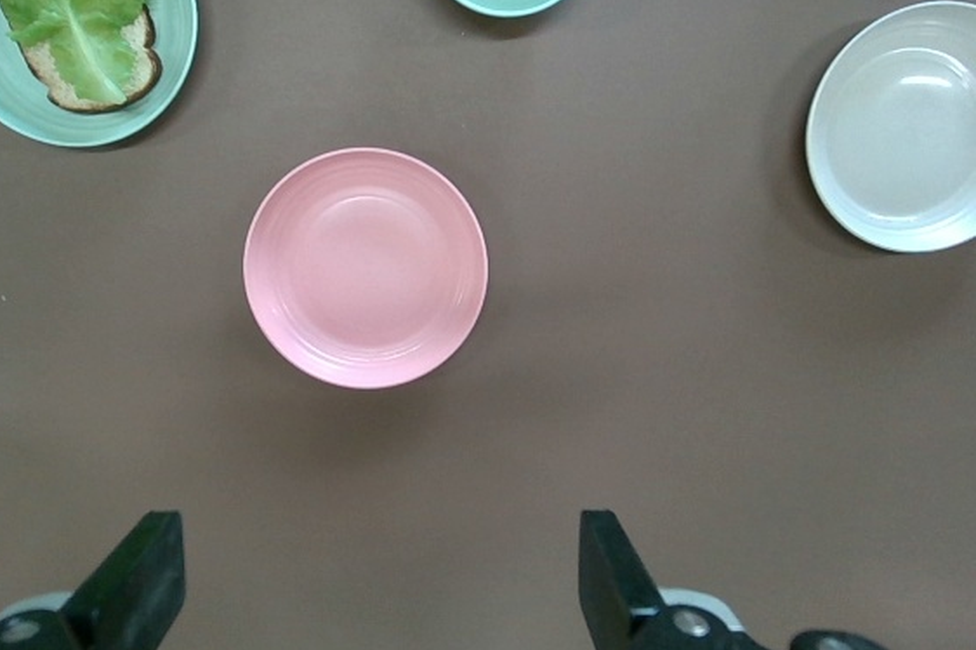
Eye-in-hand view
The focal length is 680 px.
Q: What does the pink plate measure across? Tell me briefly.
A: 196 millimetres or so.
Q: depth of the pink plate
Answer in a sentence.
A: Its depth is about 565 millimetres.
